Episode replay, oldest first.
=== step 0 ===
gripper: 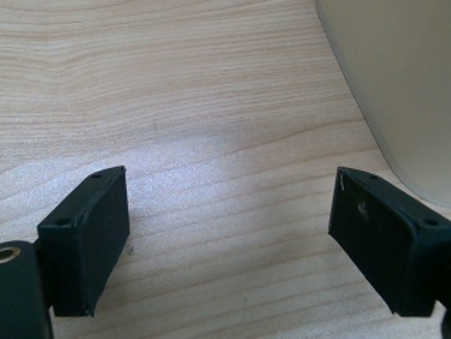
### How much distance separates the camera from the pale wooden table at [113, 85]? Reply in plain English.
The pale wooden table at [113, 85] lies at roughly 129 mm from the camera.

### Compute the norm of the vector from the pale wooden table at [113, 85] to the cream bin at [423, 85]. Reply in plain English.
Measured point to point, the pale wooden table at [113, 85] and the cream bin at [423, 85] are 122 mm apart.

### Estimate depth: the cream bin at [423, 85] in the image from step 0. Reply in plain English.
The z-distance from the camera to the cream bin at [423, 85] in the image from step 0 is 119 mm.

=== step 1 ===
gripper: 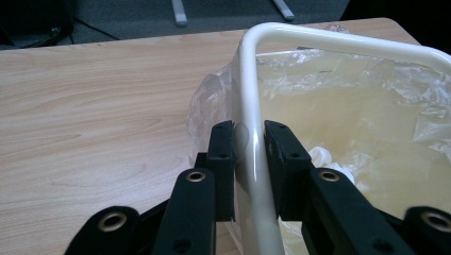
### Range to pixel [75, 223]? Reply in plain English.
By my estimate, pixel [75, 223] is 229 mm from the camera.

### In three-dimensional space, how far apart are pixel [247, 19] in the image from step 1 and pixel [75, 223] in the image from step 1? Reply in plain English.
Measured in 3D, the distance from pixel [247, 19] in the image from step 1 to pixel [75, 223] in the image from step 1 is 1590 mm.

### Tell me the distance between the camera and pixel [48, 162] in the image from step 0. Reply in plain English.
The distance between the camera and pixel [48, 162] in the image from step 0 comes out to 109 mm.

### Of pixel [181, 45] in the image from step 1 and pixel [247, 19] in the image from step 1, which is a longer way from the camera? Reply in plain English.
Looking at pixel [181, 45] in the image from step 1 and pixel [247, 19] in the image from step 1, the one further back is pixel [247, 19] in the image from step 1.

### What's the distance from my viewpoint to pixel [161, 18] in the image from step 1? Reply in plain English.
Pixel [161, 18] in the image from step 1 sits 1459 mm from the camera.

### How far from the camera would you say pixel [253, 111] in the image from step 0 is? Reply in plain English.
By my estimate, pixel [253, 111] in the image from step 0 is 137 mm from the camera.

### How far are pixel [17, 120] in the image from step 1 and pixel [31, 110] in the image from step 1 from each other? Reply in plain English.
From pixel [17, 120] in the image from step 1 to pixel [31, 110] in the image from step 1 it is 19 mm.

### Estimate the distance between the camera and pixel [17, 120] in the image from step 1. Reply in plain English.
Relative to the camera, pixel [17, 120] in the image from step 1 sits at a depth of 283 mm.

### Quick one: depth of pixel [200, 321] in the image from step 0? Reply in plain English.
The depth at pixel [200, 321] in the image from step 0 is 98 mm.

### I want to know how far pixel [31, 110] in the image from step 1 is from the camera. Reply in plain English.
The depth at pixel [31, 110] in the image from step 1 is 293 mm.

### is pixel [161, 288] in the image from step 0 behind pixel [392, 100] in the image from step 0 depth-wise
No

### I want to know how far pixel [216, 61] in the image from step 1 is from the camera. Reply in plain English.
The photo places pixel [216, 61] in the image from step 1 at a depth of 377 mm.

